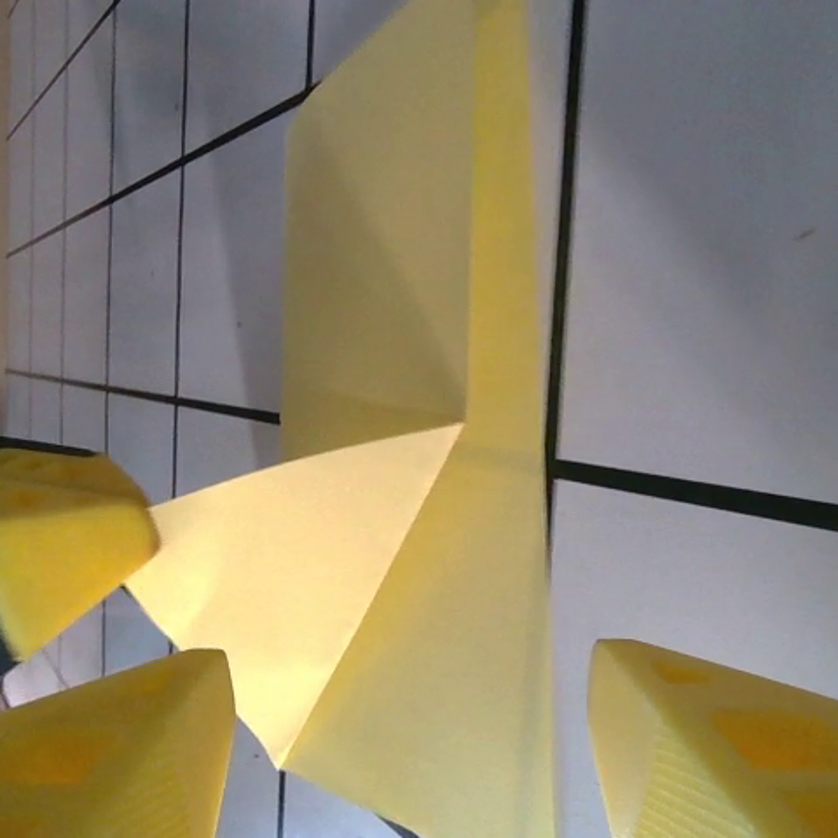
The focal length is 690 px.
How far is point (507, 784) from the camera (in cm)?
14.8
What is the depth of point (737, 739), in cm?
6.9
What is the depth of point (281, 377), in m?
0.22
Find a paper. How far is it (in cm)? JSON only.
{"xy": [393, 681], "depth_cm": 17.9}
